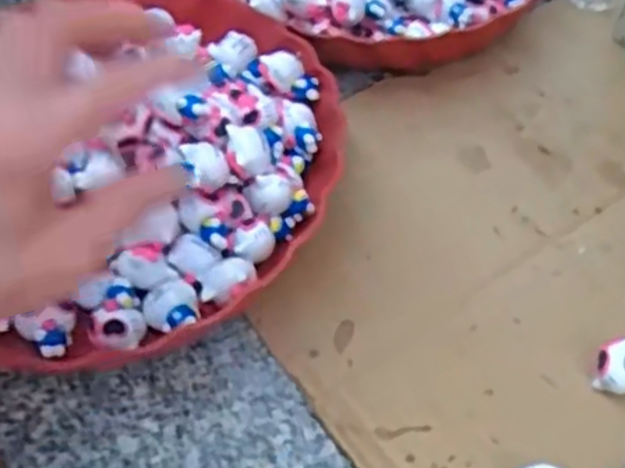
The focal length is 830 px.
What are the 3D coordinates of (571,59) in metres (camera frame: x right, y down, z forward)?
(0.168, -0.113, 0.522)

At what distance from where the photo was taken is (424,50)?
19.10 inches

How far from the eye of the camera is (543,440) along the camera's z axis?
1.230 ft

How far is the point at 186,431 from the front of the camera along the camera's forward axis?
0.392 m

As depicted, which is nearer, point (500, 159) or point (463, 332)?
point (463, 332)

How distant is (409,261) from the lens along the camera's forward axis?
1.431 feet

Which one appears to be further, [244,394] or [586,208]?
[586,208]

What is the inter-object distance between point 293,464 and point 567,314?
152 millimetres

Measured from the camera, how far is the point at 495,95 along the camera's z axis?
495mm

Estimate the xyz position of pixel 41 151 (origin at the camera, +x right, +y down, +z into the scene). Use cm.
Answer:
(-9.2, -2.9, 28.9)

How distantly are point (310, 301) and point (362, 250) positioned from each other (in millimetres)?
42

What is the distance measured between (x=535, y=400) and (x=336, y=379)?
93 mm

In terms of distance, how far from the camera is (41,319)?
0.398 m

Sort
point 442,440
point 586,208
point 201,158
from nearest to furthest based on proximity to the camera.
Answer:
point 442,440
point 201,158
point 586,208

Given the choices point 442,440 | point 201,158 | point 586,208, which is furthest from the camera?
point 586,208

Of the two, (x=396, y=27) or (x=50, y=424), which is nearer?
(x=50, y=424)

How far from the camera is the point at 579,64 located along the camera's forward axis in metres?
0.519

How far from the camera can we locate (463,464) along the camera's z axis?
370 mm

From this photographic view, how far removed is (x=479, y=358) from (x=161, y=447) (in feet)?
0.499

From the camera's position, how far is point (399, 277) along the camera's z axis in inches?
16.92

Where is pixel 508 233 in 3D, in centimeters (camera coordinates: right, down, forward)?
(10.7, 0.0, 44.8)

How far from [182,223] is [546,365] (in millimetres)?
189

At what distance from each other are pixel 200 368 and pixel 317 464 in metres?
0.074
